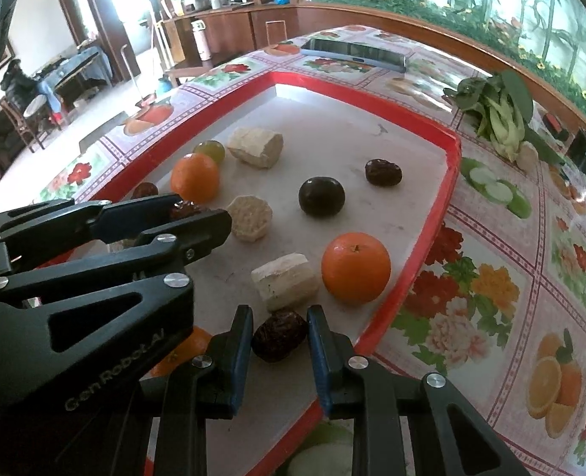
camera-nearest of the surface at (x=186, y=407) and the surface at (x=426, y=163) - The surface at (x=186, y=407).
the surface at (x=100, y=94) depth estimate - 2.369 m.
distance from camera to the surface at (x=254, y=272) - 0.125 m.
the surface at (x=85, y=188) z-depth - 0.197 m.
